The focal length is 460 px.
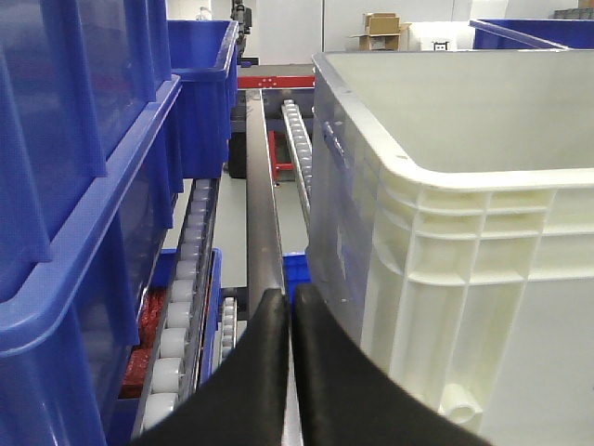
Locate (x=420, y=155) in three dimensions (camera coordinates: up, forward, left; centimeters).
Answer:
(5.1, 48.0, -14.0)

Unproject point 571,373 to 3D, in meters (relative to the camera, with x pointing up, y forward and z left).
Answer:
(-0.092, 0.252, -0.155)

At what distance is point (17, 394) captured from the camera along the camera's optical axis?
208mm

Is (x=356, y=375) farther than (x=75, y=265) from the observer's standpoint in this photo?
No

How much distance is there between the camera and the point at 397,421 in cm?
6.3

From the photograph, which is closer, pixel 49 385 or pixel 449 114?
pixel 49 385

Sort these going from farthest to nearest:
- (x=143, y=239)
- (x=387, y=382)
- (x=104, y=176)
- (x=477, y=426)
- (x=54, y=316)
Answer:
1. (x=143, y=239)
2. (x=104, y=176)
3. (x=477, y=426)
4. (x=54, y=316)
5. (x=387, y=382)

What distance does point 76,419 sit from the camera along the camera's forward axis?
25.7 centimetres

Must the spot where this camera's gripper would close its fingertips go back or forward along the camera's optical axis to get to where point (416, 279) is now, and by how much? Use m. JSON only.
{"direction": "forward", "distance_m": 0.089}

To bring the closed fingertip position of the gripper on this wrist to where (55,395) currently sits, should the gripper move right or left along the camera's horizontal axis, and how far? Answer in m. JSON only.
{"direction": "left", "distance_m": 0.115}

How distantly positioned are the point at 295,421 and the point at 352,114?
215 millimetres

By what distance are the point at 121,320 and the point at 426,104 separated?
1.115ft

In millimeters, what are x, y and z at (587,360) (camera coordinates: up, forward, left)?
(-84, 249, -162)

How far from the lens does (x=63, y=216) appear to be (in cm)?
26.7

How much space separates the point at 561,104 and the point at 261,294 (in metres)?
0.35

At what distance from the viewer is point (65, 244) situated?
243 millimetres

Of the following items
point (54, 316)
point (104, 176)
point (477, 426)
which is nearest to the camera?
point (54, 316)

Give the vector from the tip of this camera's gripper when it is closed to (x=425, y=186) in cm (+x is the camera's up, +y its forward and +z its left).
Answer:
(3.8, 6.7, -5.6)

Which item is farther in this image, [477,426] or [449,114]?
[449,114]

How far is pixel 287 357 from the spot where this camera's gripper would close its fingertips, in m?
0.02

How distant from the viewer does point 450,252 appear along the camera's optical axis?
0.670 ft

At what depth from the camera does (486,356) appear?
0.24 metres

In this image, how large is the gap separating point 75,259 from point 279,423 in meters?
0.19

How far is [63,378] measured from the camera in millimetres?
240

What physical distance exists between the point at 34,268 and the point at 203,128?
471 millimetres

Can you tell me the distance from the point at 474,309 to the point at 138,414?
271 millimetres

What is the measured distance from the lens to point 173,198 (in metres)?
0.60
